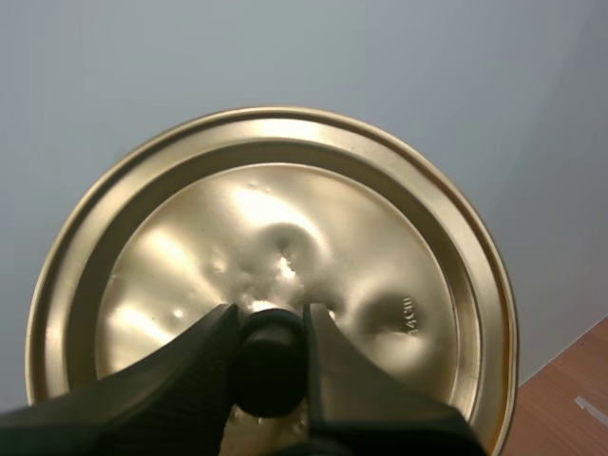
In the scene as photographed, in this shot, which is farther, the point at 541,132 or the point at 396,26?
the point at 541,132

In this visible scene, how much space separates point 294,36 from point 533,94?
10.51 inches

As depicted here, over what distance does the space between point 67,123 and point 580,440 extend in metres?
0.677

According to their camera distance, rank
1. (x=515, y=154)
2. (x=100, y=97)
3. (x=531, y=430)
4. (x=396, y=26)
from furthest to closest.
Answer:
(x=531, y=430) → (x=515, y=154) → (x=396, y=26) → (x=100, y=97)

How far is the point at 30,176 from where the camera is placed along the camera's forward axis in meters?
0.269

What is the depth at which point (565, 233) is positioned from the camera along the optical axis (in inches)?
19.07

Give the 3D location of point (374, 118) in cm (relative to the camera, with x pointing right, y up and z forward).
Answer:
(5.8, 9.7, 33.4)

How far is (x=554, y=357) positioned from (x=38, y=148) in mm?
711

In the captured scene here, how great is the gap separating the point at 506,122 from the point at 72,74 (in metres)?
0.399

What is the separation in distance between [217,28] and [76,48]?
100 mm

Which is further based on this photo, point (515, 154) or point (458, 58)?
point (515, 154)

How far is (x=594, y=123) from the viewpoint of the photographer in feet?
1.427

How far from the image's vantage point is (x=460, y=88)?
14.01 inches

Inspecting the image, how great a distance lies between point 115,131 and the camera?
27.9 centimetres

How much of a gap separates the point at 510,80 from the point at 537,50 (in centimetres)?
4.1

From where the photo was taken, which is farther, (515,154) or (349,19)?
(515,154)

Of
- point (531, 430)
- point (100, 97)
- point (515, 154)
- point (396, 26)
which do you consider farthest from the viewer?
point (531, 430)

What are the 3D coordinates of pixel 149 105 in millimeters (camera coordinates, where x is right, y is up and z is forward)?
(-124, 92, 282)

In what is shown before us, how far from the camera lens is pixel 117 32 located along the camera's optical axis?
0.263 metres

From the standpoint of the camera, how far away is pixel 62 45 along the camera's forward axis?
255mm

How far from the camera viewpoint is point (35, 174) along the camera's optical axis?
27.0 cm

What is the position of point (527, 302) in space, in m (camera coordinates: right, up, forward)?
(0.300, -0.107, 0.505)

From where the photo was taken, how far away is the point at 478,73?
35.8 centimetres
